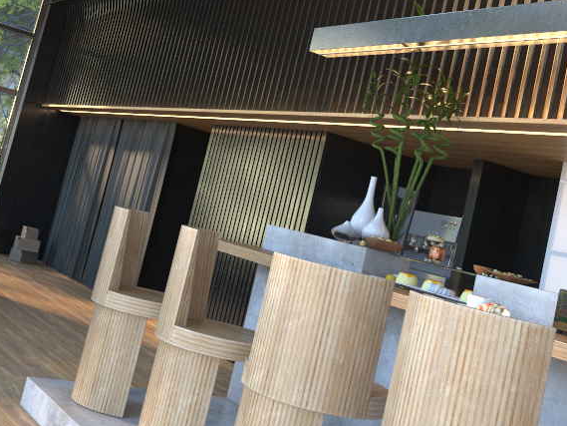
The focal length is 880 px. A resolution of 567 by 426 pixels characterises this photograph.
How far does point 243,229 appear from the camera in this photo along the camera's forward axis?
792cm

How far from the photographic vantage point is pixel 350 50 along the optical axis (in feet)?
17.0

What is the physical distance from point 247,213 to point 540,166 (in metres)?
2.76

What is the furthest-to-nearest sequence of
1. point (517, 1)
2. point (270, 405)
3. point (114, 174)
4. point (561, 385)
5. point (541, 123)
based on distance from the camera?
point (114, 174), point (517, 1), point (541, 123), point (561, 385), point (270, 405)

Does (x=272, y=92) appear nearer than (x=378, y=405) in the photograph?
No

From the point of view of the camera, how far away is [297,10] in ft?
22.7

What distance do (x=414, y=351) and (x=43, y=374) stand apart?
11.9 feet

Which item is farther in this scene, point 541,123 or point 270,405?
point 541,123

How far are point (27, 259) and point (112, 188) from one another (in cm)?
178

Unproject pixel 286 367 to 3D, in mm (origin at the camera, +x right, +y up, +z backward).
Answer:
(13, -521, -3097)

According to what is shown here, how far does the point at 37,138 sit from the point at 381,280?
32.0 ft

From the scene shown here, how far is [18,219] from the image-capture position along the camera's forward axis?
475 inches

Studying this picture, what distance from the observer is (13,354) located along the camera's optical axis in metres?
5.98

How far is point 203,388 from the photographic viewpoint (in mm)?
3731

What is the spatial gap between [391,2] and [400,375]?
384 centimetres

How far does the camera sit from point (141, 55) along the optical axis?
9.48m

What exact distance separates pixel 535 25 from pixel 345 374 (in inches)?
73.5

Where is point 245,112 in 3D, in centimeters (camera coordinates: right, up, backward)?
(-31, 82, -720)

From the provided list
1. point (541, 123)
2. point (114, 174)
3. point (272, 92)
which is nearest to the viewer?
point (541, 123)

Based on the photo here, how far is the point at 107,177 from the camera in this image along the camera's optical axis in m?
10.8

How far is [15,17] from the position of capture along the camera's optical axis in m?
11.9

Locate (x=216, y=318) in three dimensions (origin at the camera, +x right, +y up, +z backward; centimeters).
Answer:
(-58, -92, -799)

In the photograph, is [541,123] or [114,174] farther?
[114,174]
